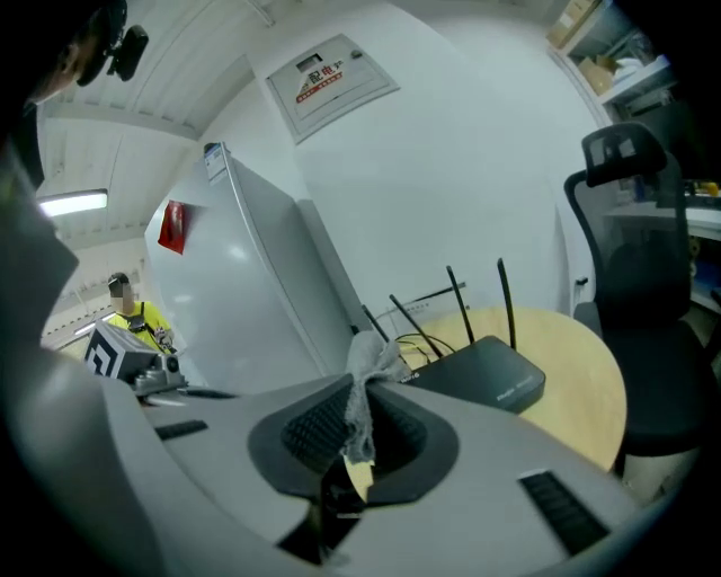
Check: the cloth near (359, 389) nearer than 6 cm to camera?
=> No.
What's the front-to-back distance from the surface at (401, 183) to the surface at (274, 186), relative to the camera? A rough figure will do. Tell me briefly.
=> 9 cm, approximately.
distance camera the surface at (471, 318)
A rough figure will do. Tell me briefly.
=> Approximately 49 cm.
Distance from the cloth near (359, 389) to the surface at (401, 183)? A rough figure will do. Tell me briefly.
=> Around 64 cm, point to point.
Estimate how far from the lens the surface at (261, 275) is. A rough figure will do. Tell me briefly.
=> 38 cm, roughly.
